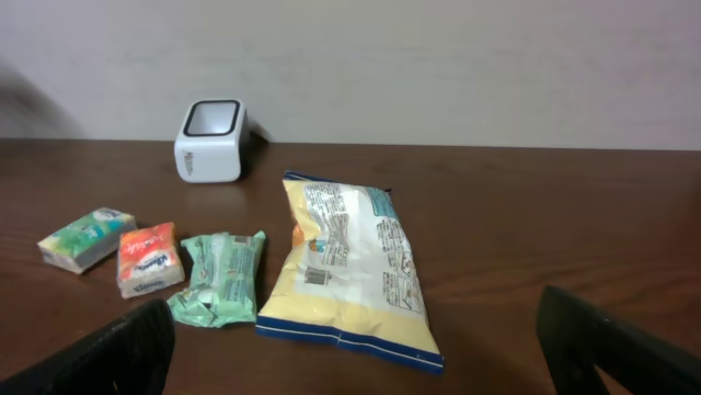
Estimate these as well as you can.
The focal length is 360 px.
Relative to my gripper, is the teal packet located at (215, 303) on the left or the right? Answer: Left.
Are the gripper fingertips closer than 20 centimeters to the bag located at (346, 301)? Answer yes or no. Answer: Yes.
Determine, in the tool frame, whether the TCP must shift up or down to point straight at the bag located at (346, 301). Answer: Down.
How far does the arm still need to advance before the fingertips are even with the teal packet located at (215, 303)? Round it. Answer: 14 centimeters.
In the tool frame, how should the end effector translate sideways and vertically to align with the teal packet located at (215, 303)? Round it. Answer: Left 10 centimeters; down 12 centimeters.
